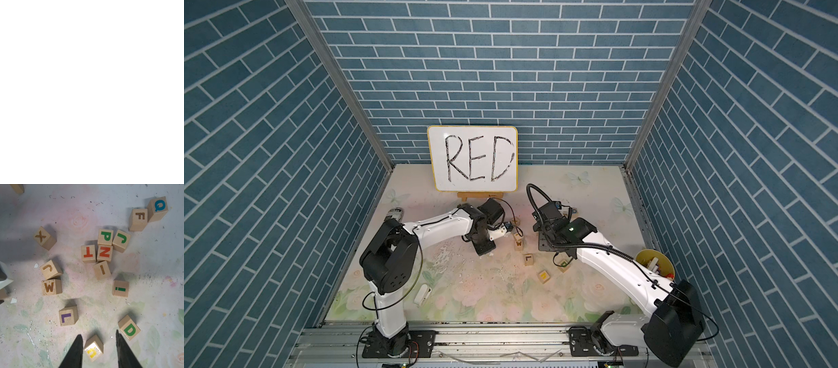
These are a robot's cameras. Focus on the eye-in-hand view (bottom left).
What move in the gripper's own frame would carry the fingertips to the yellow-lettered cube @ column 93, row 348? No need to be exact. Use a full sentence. My fingers reach the yellow-lettered cube @ column 93, row 348 once I move 0 inches left, 5 inches down and 2 inches forward.
